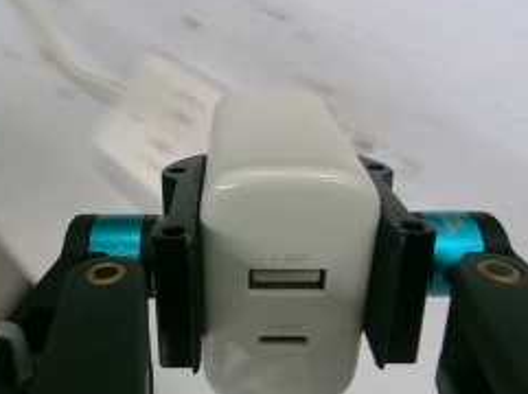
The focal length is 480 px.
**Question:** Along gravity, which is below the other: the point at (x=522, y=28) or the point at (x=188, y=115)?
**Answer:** point at (x=522, y=28)

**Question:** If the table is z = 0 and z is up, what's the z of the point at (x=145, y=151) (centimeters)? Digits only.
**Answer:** 3.2

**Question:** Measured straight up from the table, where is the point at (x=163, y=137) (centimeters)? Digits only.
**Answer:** 3.2

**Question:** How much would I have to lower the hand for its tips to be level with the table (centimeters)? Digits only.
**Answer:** 21.3

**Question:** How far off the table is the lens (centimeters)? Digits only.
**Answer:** 31.7

